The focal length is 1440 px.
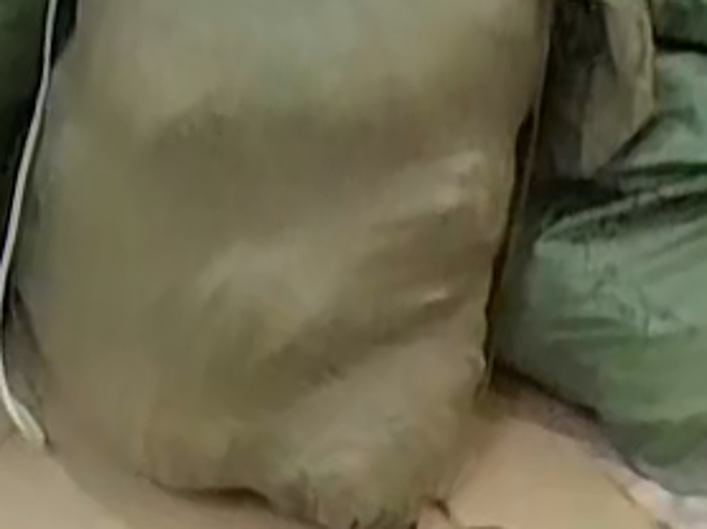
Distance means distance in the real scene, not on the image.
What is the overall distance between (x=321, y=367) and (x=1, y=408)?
35.4 cm

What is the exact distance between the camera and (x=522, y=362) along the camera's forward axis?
3.809 ft

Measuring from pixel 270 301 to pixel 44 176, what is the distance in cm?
33.1

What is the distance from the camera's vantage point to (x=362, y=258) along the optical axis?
100.4cm

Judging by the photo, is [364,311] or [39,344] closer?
[364,311]

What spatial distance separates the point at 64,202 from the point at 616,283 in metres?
0.456

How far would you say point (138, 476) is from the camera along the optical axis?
3.731ft

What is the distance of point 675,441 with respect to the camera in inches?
46.10

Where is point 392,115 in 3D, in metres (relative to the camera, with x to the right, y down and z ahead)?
(0.029, -0.111, 1.081)

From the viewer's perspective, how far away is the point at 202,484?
1.115 metres

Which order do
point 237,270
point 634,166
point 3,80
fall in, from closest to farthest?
point 237,270 < point 634,166 < point 3,80

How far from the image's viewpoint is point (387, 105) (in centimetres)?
107.3

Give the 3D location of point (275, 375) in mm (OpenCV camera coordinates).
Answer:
(-58, 83, 1076)

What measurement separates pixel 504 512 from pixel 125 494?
0.299 m

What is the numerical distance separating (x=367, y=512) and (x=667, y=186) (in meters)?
0.344

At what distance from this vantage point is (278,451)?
1.076 m

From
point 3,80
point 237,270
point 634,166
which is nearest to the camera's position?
point 237,270

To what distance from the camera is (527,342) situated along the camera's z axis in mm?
1150

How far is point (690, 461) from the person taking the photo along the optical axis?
1.165 m

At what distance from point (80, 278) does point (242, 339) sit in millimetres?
187

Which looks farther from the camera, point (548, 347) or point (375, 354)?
point (548, 347)

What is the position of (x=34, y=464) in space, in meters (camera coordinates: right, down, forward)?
(-0.265, 0.166, 1.185)
